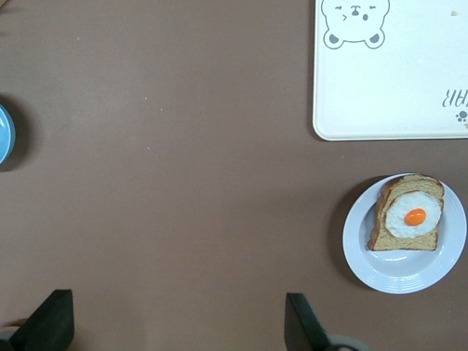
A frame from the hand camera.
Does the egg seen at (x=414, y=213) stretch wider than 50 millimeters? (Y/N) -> Y
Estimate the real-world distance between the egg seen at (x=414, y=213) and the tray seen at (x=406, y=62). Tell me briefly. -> approx 259 millimeters
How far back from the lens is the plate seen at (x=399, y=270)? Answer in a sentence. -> That's 653 millimeters.
